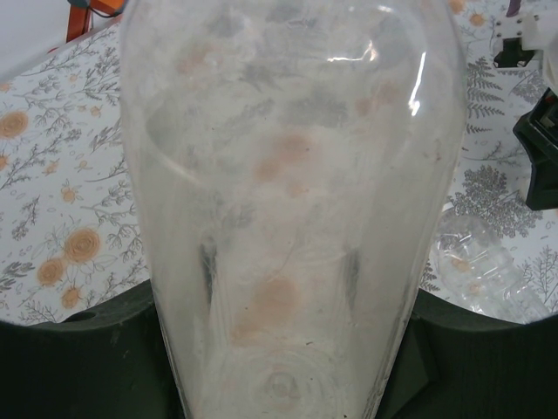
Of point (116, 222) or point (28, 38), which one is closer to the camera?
point (116, 222)

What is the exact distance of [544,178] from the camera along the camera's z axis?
0.31m

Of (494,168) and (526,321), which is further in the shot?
(494,168)

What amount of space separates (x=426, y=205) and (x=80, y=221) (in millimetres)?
386

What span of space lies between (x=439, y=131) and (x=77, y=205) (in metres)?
0.43

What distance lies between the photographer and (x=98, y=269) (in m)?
0.36

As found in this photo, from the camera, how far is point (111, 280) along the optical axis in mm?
360

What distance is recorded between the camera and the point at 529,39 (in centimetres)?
25.8

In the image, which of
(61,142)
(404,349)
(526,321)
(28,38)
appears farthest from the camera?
(28,38)

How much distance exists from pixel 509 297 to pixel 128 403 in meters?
0.38

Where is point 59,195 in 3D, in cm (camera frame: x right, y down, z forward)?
(-25.4, -1.8, 39.7)

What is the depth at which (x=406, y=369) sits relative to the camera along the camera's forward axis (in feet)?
0.23

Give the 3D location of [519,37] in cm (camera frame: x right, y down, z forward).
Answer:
(18.9, -13.4, 26.3)

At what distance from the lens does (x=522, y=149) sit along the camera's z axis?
0.39 m

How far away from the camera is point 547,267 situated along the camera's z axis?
34.7 cm

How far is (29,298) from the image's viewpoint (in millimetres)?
357

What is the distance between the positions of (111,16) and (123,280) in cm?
41.0
